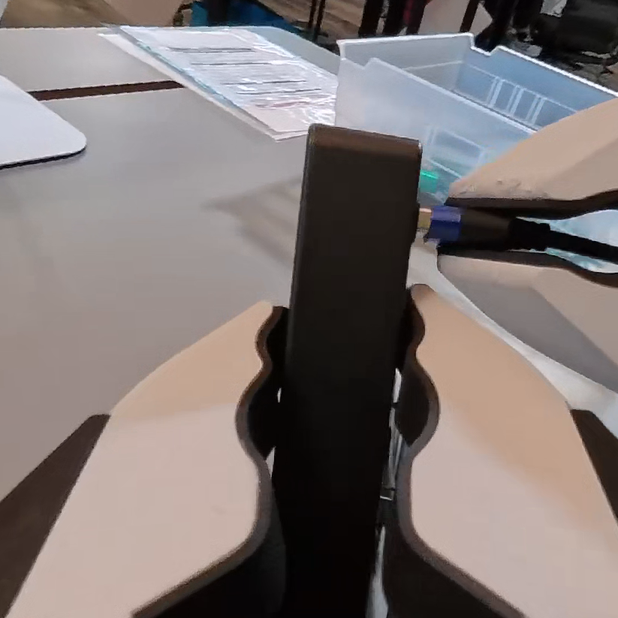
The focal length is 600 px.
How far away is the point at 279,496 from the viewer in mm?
113

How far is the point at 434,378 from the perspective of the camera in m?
0.10

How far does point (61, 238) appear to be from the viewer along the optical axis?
0.37 m

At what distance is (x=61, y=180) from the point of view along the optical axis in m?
0.43

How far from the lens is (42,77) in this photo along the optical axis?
56.3 cm

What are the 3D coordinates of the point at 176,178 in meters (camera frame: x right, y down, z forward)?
(-0.098, -0.095, 0.463)

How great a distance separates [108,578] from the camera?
68mm

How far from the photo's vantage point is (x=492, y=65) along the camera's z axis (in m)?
0.60

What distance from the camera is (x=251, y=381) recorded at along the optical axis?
0.330 ft

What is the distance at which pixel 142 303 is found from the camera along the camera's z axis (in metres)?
0.34
